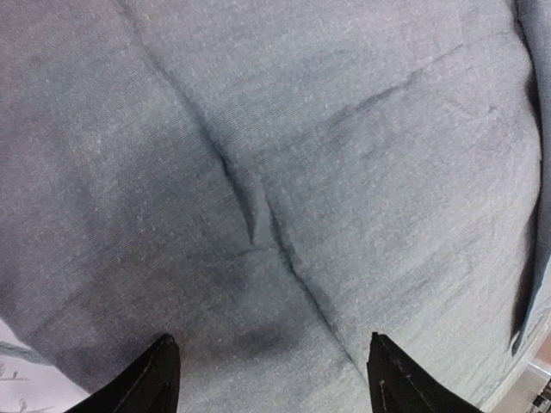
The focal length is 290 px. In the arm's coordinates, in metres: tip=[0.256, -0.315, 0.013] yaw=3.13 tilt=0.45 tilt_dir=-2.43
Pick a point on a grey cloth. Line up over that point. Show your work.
Grey cloth: pixel (269, 182)
Spot straight below the gripper: (264, 335)
Gap right in the image ~ 0.002 m
Gap up in the image ~ 0.058 m
Image right, in the arm's axes = (cos(yaw), sin(yaw)) = (cos(3.13), sin(3.13)) = (-1.000, 0.012)
Image up, in the arm's axes = (-sin(yaw), cos(yaw)) = (-0.012, -1.000)
Move = gap right * image right + gap up * image up = 0.002 * (-1.000, 0.012) + 0.058 * (-0.012, -1.000) = (-0.003, -0.058) m
Target = tip + move = (0.256, -0.315) + (-0.003, -0.058) = (0.253, -0.373) m
Distance to move = sqrt((-0.003)**2 + (-0.058)**2) = 0.058 m
Lined up to begin with (within 0.02 m)? 0.058 >= 0.02, so no
